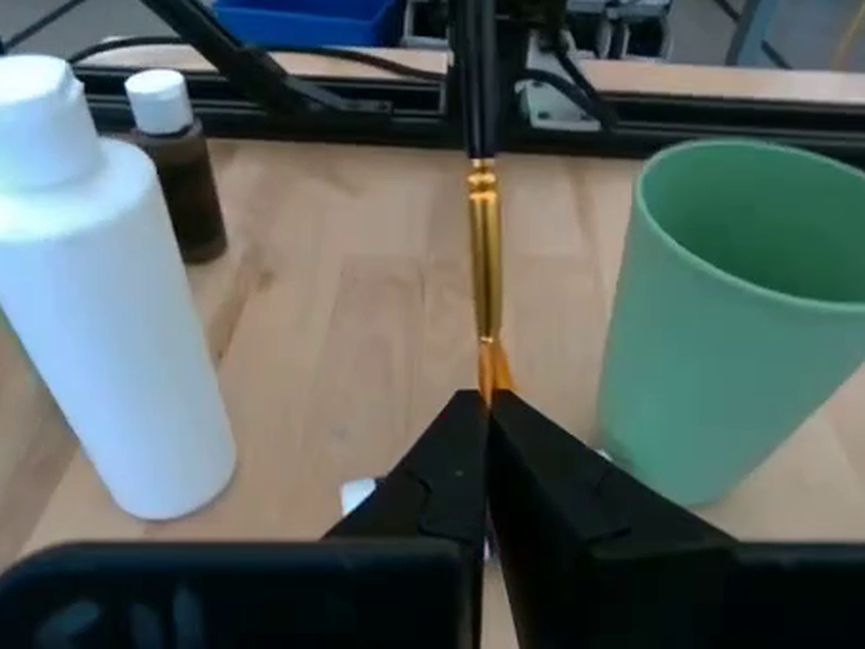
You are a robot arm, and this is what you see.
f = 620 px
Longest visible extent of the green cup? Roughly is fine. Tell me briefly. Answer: Judging from the image, the green cup is about 12cm long.
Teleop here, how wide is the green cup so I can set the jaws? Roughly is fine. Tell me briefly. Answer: The true width of the green cup is 8cm.
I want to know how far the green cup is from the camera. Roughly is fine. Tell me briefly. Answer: The depth of the green cup is 21cm.
